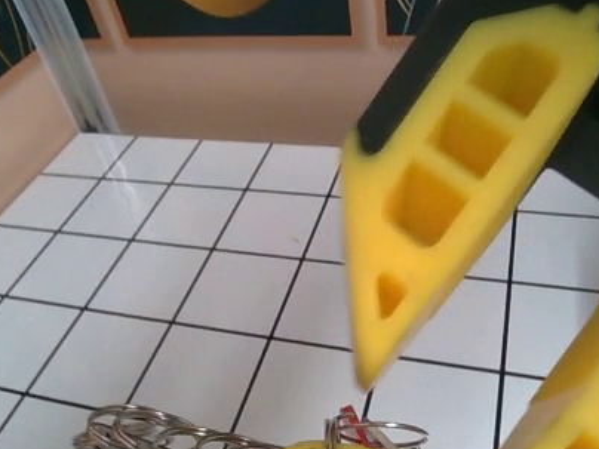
Which is further off, pixel column 286, row 122 or pixel column 120, row 298? pixel column 286, row 122
Which is further off, pixel column 172, row 39 or pixel column 181, row 233? pixel column 172, row 39
Which is further off, pixel column 232, row 91 or pixel column 33, row 386? pixel column 232, row 91
For this image, is pixel column 285, row 94 less than 100 cm away from the camera? Write 1 for yes and 0 for no. 1
Quick check: how far is pixel column 33, row 386 from pixel column 172, row 39? roughly 47.3 cm
